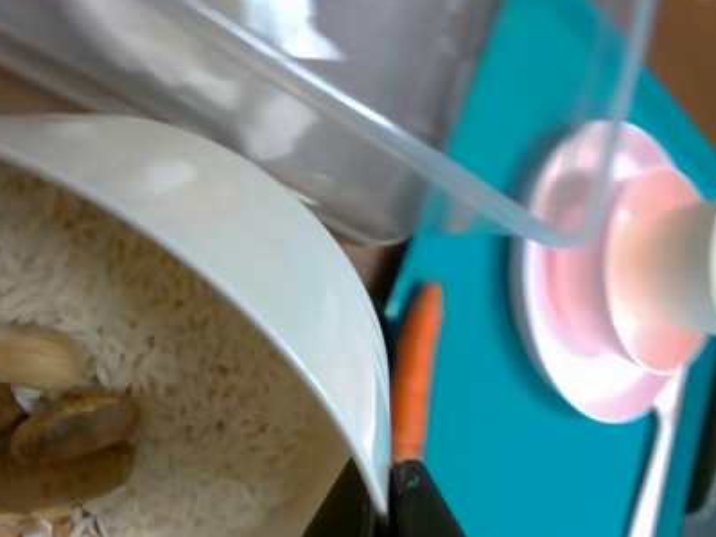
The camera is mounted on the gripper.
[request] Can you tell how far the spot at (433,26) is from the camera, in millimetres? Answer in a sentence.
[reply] The spot at (433,26) appears at a camera distance of 299 millimetres.
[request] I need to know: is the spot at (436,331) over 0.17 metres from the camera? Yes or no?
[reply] Yes
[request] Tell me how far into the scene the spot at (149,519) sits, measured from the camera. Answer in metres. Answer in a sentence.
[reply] Relative to the camera, the spot at (149,519) sits at a depth of 0.150 metres.
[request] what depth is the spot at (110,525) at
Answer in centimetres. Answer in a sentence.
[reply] The range from the camera to the spot at (110,525) is 14.9 centimetres.
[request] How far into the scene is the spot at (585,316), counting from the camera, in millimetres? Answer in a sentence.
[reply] The camera sees the spot at (585,316) at a depth of 324 millimetres.
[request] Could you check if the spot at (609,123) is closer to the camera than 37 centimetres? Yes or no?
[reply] Yes
